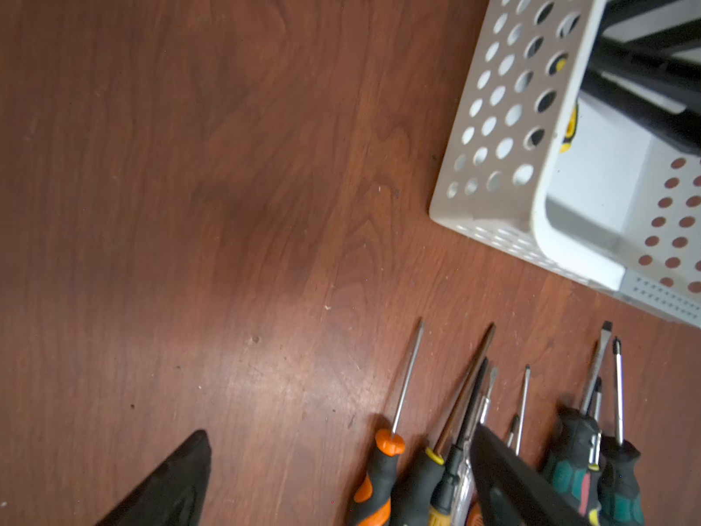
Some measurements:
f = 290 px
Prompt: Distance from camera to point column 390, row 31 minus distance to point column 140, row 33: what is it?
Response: 1.5 inches

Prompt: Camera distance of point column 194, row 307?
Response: 6.1 inches

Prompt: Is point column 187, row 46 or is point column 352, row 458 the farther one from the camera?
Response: Point column 352, row 458

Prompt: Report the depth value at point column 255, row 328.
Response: 6.5 inches

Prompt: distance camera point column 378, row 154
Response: 7.0 inches

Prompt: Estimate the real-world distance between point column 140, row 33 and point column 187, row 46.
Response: 0.8 inches

